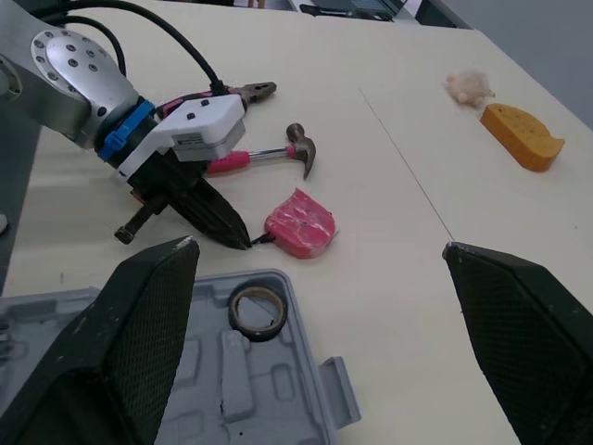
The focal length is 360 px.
The black tape roll at pixel [256, 334] is roughly 1.7 inches across.
